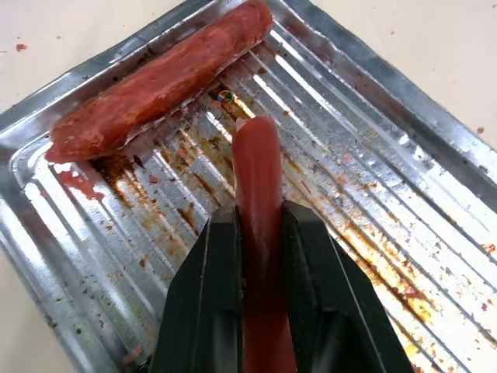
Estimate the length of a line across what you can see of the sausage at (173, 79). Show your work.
True size ≈ 10.2 cm
Edges: (48, 160), (271, 18)
Size in pixels = √((271 - 48)² + (160 - 18)²) = 264 px
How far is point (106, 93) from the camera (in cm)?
10.5
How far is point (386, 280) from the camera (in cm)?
10.5
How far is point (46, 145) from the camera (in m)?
0.12
